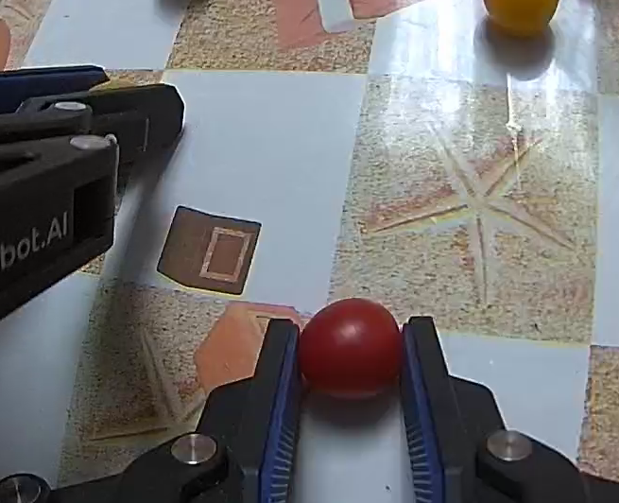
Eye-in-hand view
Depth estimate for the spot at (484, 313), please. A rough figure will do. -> 13 cm
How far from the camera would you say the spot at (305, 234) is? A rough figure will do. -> 14 cm
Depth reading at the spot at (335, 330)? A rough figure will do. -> 12 cm
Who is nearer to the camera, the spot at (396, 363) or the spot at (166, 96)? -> the spot at (396, 363)
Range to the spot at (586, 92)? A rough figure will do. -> 14 cm
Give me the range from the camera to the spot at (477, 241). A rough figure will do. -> 13 cm
